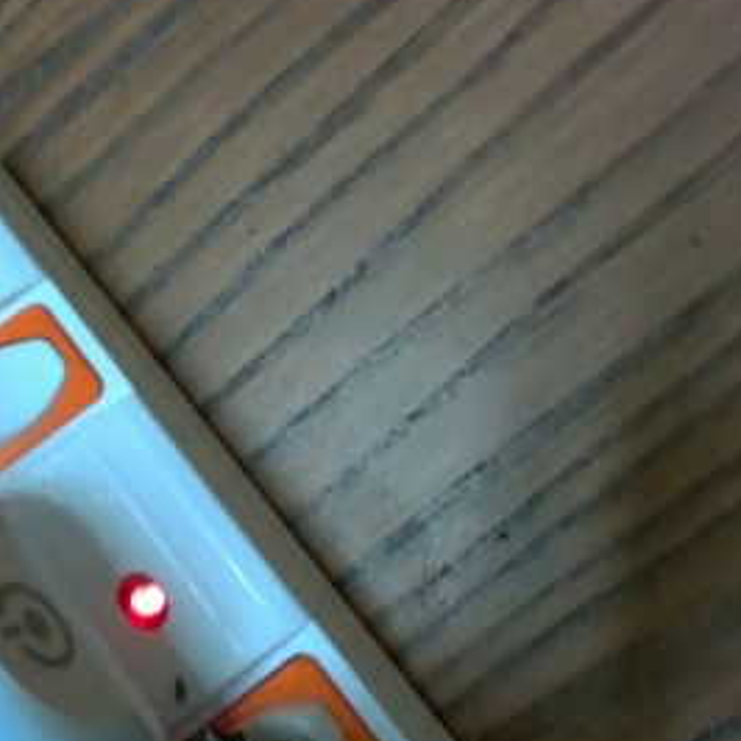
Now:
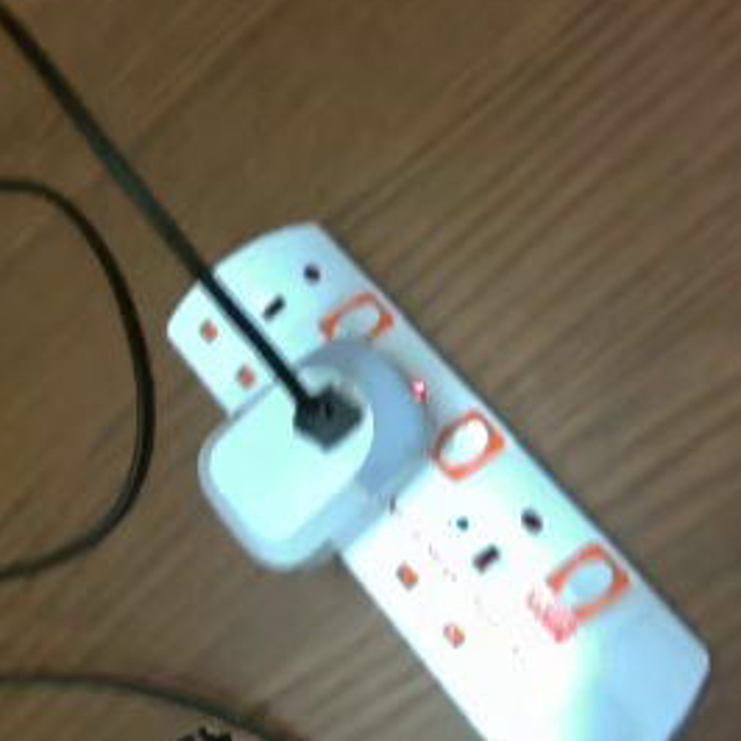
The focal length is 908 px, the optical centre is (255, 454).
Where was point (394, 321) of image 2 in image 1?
[101, 385]
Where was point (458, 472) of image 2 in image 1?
out of view
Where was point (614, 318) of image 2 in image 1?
[679, 383]
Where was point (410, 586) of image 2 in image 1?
out of view
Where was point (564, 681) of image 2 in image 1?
out of view
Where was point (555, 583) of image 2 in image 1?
out of view
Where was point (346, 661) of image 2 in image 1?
out of view
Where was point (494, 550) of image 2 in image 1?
out of view
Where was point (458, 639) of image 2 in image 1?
out of view
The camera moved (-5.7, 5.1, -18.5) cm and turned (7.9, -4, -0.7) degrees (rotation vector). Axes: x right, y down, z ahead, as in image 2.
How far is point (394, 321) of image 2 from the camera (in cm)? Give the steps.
In image 1: (101, 385)
Lens distortion: small
Corrected for the turn = (101, 385) rotated by (-7.9, 4, 0.7) degrees = (166, 509)
Shift in x = 166 - 394 = -228 px
Pixels from centre = 166 - 255 = -89 px
Depth = (focal length * move right - pixels from centre * move ahead) / shift = (908 * (-5.7) - (-89) * (-18.5)) / (-228) = (-5175.6 - 1646.5) / (-228) = -6822.1 / (-228) = 29.9 cm
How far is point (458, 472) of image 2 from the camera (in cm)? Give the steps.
In image 1: out of view, so can't triangulate
Depth by eye ~ 27.7 cm
